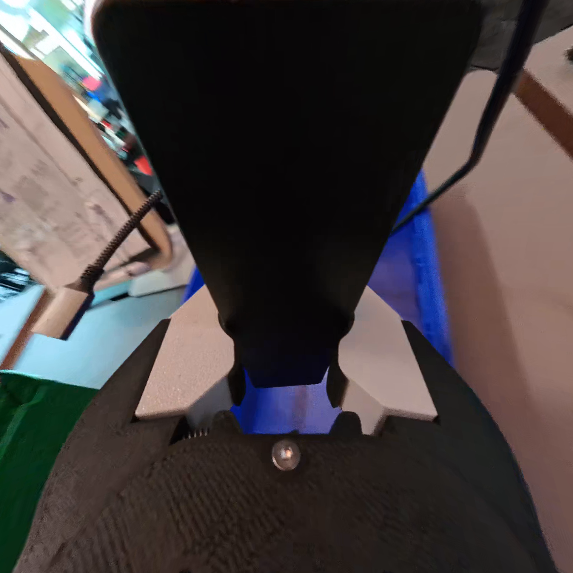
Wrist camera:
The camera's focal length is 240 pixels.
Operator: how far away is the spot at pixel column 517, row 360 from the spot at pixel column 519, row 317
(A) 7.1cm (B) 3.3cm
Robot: (B) 3.3cm
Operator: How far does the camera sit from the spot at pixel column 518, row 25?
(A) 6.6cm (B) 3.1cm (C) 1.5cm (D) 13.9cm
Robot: (A) 6.6cm
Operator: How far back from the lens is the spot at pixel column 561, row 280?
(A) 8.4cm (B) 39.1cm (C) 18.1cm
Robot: (C) 18.1cm
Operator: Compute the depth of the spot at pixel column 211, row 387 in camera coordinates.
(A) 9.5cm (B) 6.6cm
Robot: (B) 6.6cm
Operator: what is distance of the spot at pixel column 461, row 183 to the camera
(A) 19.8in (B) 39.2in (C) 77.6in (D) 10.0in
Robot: (D) 10.0in
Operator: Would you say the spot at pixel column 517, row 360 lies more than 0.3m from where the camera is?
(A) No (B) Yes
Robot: (A) No
